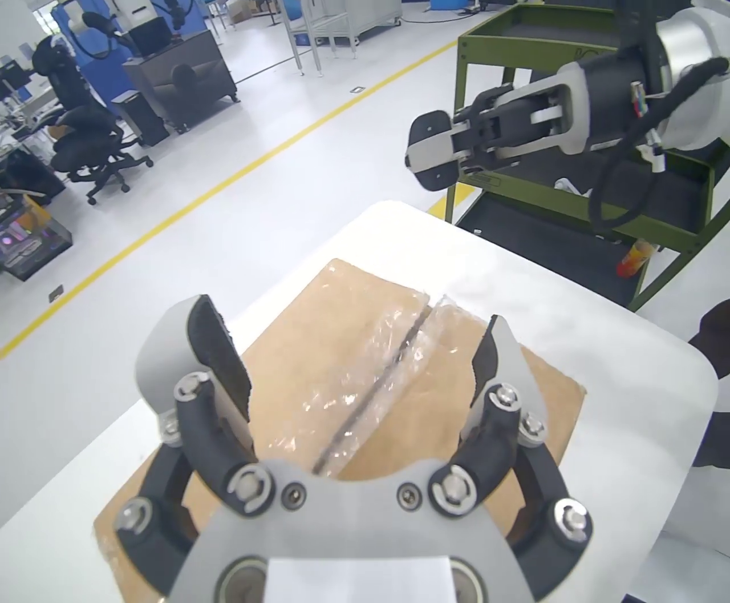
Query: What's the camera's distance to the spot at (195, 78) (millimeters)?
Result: 2566 millimeters
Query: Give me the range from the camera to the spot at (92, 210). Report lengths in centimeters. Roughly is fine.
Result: 219 centimeters
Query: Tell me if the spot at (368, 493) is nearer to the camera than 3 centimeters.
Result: no
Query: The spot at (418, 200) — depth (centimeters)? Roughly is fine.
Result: 151 centimeters
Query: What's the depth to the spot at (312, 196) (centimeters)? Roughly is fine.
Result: 173 centimeters
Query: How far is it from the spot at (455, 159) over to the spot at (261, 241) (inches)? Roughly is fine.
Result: 60 inches
